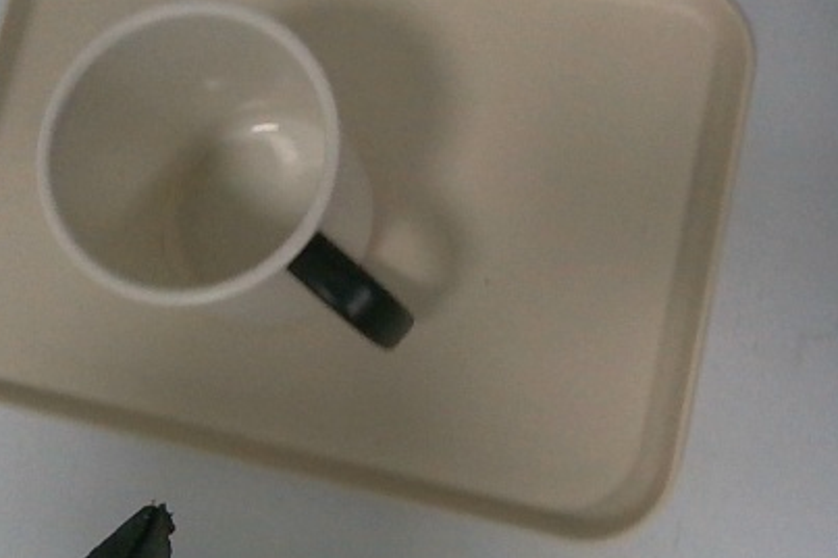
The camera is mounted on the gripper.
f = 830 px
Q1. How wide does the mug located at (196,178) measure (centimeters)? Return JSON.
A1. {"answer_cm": 11.3}

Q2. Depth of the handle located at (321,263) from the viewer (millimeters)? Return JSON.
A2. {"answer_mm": 251}

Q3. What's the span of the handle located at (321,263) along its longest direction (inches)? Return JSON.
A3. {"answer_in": 1.7}

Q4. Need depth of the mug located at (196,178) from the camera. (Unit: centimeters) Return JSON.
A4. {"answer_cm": 33.7}

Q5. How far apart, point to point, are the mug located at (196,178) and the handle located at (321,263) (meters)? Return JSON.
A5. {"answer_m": 0.112}

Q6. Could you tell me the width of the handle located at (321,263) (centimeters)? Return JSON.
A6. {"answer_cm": 1.5}

